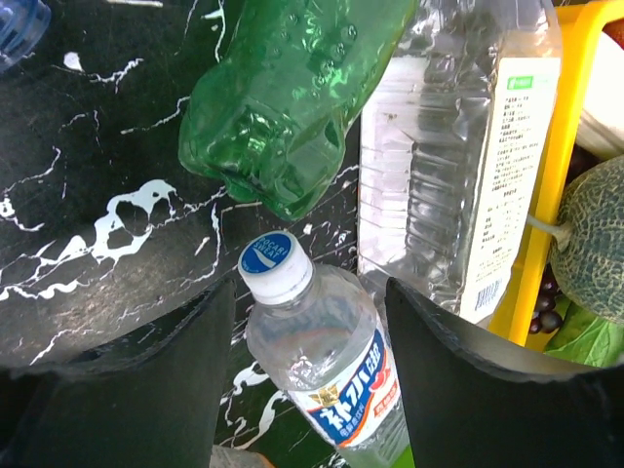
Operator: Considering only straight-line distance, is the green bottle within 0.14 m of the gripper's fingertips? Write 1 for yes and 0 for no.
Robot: 1
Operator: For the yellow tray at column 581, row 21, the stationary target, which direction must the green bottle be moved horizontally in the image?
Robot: right
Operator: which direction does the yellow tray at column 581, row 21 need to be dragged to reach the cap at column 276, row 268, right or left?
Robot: left
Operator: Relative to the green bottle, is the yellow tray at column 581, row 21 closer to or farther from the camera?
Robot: farther
